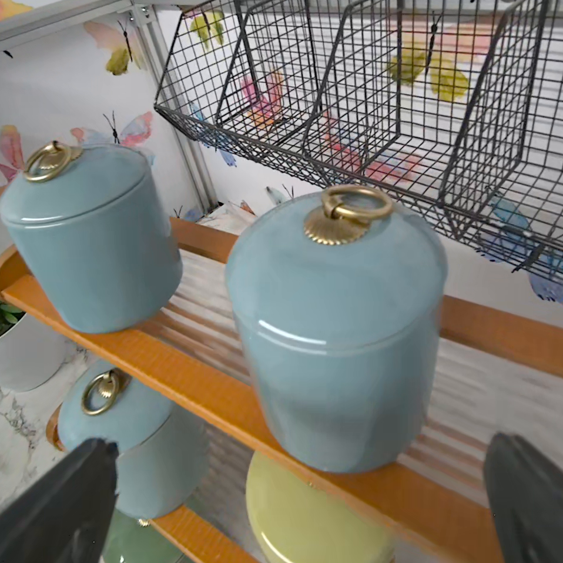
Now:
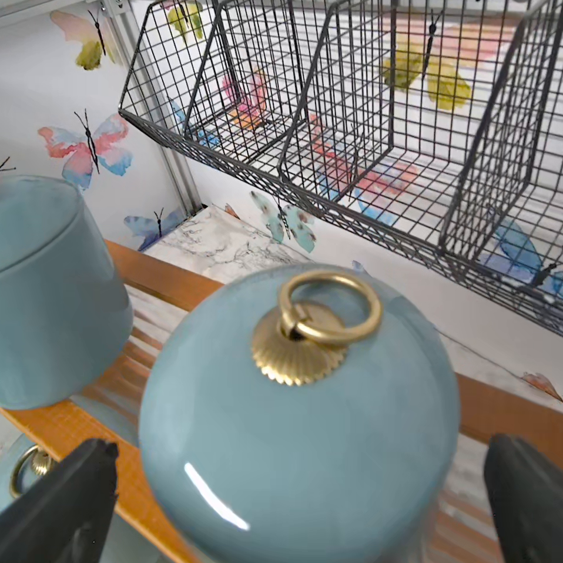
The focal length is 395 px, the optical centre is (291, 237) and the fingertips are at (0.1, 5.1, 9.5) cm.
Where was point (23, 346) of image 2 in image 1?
[103, 276]
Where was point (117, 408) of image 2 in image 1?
[170, 340]
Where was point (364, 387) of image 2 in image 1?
[381, 248]
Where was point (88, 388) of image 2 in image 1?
[148, 322]
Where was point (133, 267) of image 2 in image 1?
[177, 233]
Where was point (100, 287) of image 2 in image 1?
[159, 240]
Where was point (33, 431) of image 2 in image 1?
[107, 350]
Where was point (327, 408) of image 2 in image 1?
[356, 260]
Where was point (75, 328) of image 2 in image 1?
[141, 267]
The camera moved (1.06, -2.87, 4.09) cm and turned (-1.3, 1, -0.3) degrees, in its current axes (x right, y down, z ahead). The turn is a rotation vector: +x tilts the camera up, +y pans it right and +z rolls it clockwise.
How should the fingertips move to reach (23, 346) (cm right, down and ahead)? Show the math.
In image 1: (103, 276)
Lens distortion: small
Without the rotation = (103, 276) rotated by (1.3, -1, 0.3) degrees = (95, 266)
Shift in y = 266 − 346 = -80 px
Pixels from centre = 266 − 237 = 29 px
Depth = (focal length × move down − pixels from centre × move ahead) / shift = (395 × (-2.87) − 29 × 4.09) / (-80) = (-1133.65 − 118.61) / (-80) = -1252.26 / (-80) = 15.7 cm
Right of the camera ≈ -10.7 cm
Down from the camera ≈ 4.0 cm
From the fingertips = (right, down, depth) − fingertips = (-10.7, 4.0, 15.7) − (0.1, 5.1, 9.5) = (-10.8, -1.1, 6.2) cm
Is that point where the fingertips would close? no
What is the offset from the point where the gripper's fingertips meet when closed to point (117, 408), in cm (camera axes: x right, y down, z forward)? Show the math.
In image 1: (170, 340)
Lens distortion: small
Without the rotation = (170, 340) rotated by (1.3, -1, 0.3) degrees = (163, 330)
Shift in y = 330 − 408 = -78 px
Pixels from centre = 330 − 237 = 93 px
Depth = (focal length × move down − pixels from centre × move ahead) / shift = (395 × (-2.87) − 93 × 4.09) / (-78) = (-1133.65 − 380.37) / (-78) = -1514.02 / (-78) = 19.4 cm
Right of the camera ≈ -8.5 cm
Down from the camera ≈ 7.9 cm
From the fingertips = (right, down, depth) − fingertips = (-8.5, 7.9, 19.4) − (0.1, 5.1, 9.5) = (-8.6, 2.8, 9.9) cm
Is that point where the fingertips would close? no
